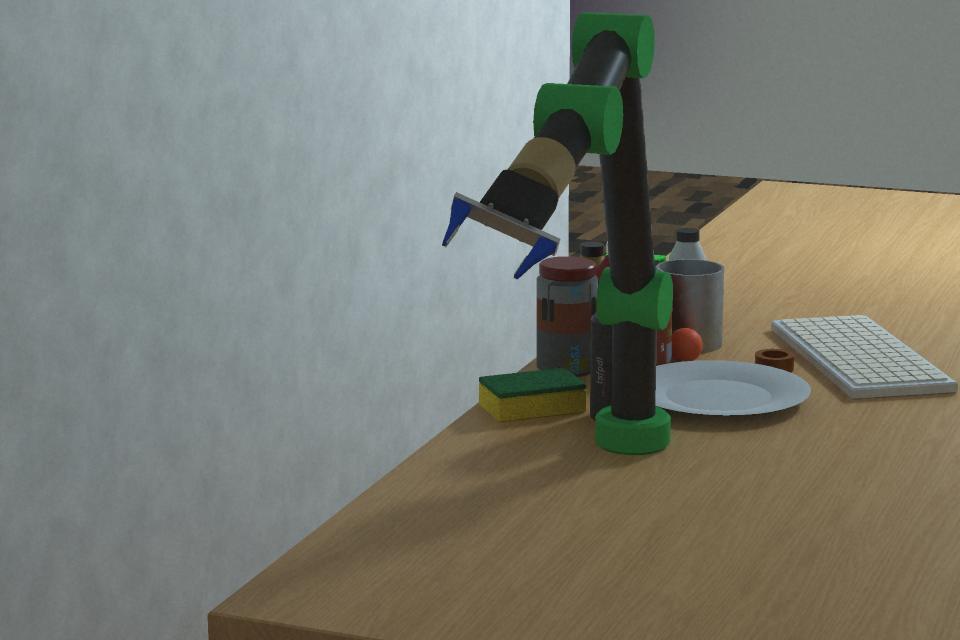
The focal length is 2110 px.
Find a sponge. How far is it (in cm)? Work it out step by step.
Position in the image: (532, 394)
Edge pixels: (479, 400), (585, 389)
Apparent size = sqrt((585 - 479)^2 + (400 - 389)^2) = 107 px
Real size: about 12.2 cm
Distance = focal length * real size / apparent size = 2110 * 12.2 / 107 = 240.6 cm
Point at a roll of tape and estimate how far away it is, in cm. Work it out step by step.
Position in the image: (776, 359)
Edge pixels: (755, 352), (793, 362)
Apparent size = sqrt((793 - 755)^2 + (362 - 352)^2) = 39 px
Real size: about 4.8 cm
Distance = focal length * real size / apparent size = 2110 * 4.8 / 39 = 259.7 cm
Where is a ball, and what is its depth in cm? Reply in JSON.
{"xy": [686, 345], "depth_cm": 257.3}
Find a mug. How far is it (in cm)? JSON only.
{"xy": [697, 298], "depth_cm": 261.5}
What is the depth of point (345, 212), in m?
2.910
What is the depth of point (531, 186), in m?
1.849
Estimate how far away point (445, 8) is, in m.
3.174
